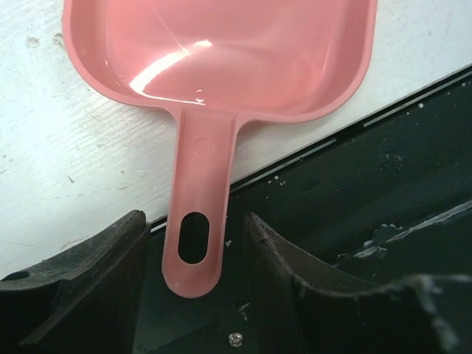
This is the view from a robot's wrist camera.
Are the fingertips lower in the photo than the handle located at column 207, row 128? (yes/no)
Yes.

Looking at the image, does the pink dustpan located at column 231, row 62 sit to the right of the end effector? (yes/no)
Yes.

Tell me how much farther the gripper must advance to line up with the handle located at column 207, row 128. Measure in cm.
~2.7 centimetres.

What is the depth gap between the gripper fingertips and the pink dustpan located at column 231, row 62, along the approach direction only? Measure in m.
~0.073 metres.

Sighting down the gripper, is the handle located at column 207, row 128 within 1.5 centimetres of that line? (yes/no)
No.

